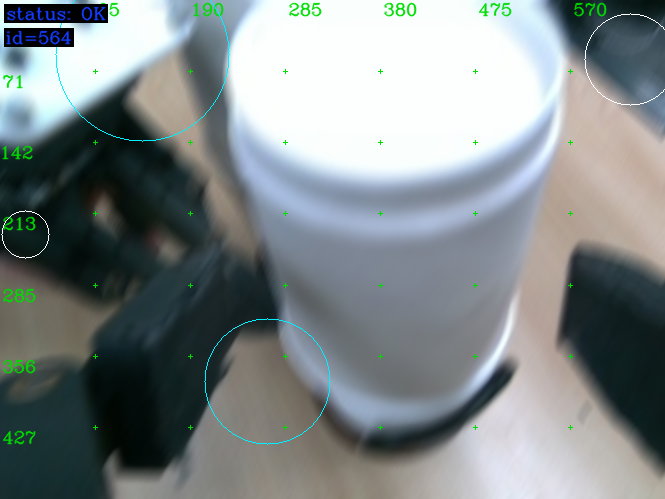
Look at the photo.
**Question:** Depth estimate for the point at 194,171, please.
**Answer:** 194 mm.

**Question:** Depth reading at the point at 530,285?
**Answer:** 314 mm.

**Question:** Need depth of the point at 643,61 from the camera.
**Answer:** 1259 mm.

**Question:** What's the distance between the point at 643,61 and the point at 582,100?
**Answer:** 1194 mm.

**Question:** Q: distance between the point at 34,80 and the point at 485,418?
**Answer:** 279 mm.

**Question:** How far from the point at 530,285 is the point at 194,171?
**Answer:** 240 mm.

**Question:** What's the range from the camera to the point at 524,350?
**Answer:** 294 mm.

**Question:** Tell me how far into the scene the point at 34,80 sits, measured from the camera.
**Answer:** 107 mm.

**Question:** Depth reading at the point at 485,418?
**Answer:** 279 mm.

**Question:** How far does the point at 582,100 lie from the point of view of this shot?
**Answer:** 382 mm.

